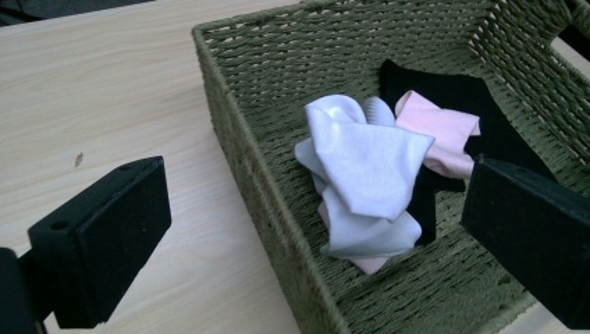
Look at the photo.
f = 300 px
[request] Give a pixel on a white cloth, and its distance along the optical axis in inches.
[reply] x=365, y=163, 8.7 in
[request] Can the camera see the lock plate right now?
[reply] no
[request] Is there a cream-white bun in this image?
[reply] no
